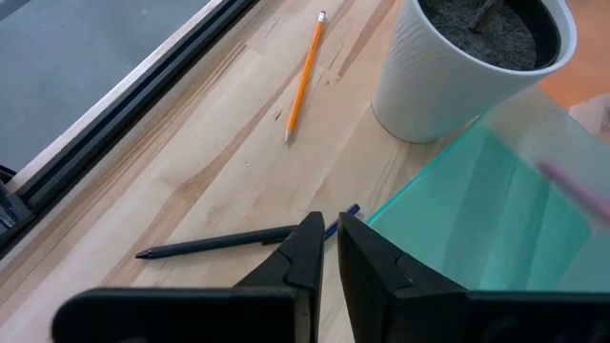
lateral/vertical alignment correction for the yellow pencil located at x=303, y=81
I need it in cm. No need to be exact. 1 cm to the left; 4 cm up
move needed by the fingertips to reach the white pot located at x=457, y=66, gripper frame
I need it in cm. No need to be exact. 9 cm to the right; 5 cm up; 13 cm forward
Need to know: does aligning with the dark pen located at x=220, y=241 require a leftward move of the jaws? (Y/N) Y
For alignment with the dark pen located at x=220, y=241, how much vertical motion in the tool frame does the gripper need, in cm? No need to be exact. 9 cm down
